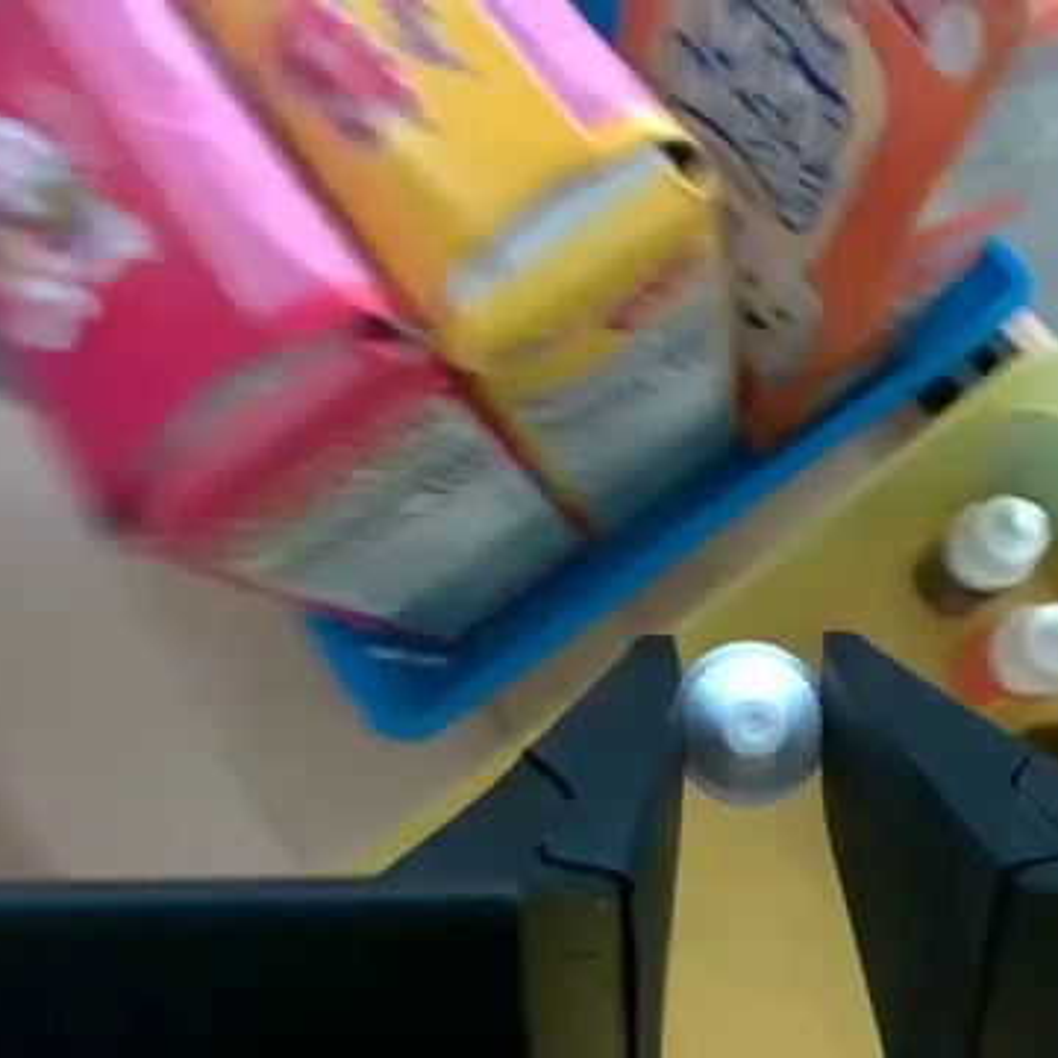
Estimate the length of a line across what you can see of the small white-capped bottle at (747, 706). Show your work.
Real size ≈ 1.7 cm
Edges: (747, 642), (747, 803)
Apparent size = 803 − 642 = 161 px
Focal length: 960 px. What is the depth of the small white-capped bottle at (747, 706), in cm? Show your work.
Distance from the camera = focal length × real size / apparent size = 960 × 1.7 / 161 = 10.1 cm
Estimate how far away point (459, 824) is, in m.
0.065
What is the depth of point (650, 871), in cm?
7.2
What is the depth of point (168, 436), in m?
0.101
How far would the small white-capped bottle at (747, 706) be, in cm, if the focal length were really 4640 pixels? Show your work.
Distance from the camera = focal length × real size / apparent size = 4640 × 1.7 / 161 = 49.0 cm
